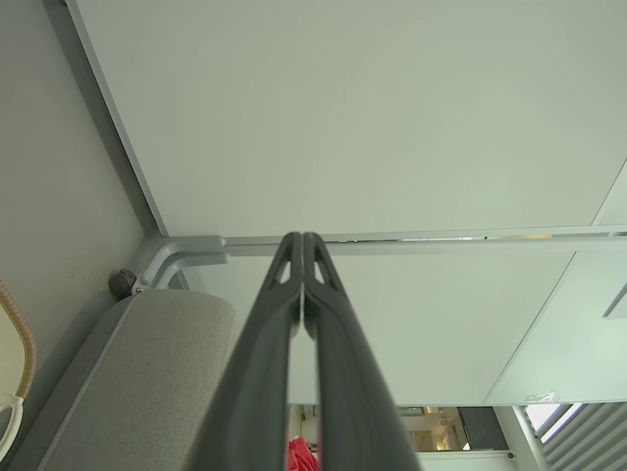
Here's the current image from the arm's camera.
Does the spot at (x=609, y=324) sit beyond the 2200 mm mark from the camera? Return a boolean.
False
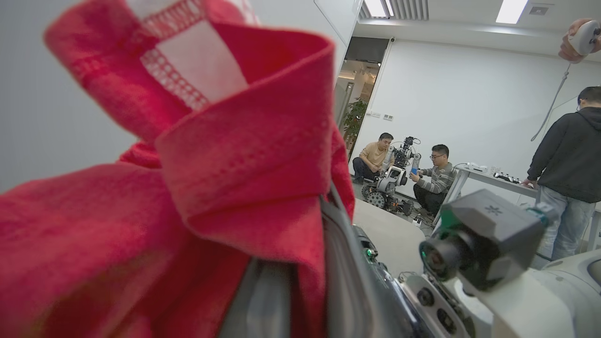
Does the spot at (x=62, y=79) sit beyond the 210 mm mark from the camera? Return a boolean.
True
